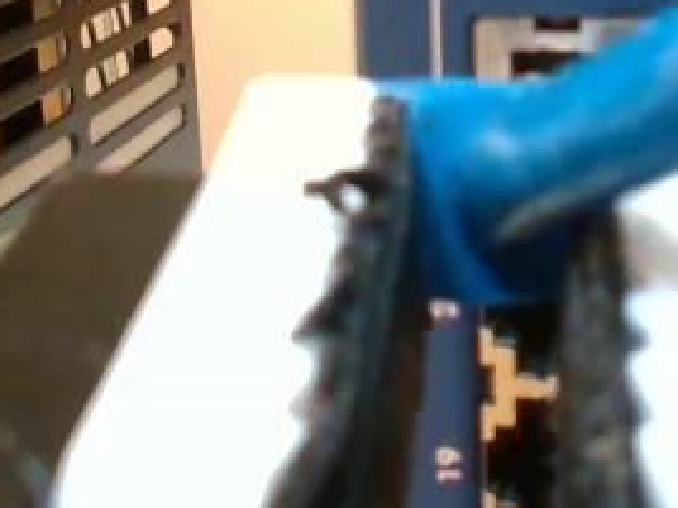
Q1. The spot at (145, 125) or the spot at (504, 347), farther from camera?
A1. the spot at (145, 125)

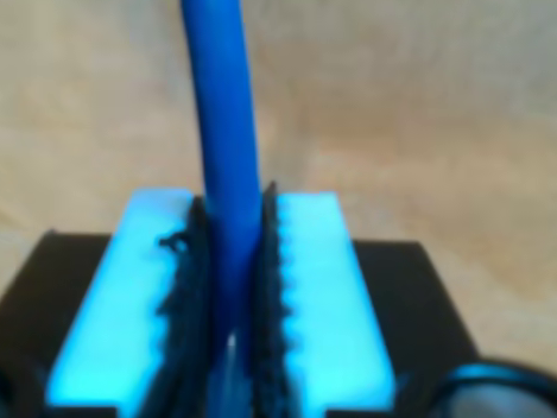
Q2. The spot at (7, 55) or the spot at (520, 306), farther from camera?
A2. the spot at (520, 306)

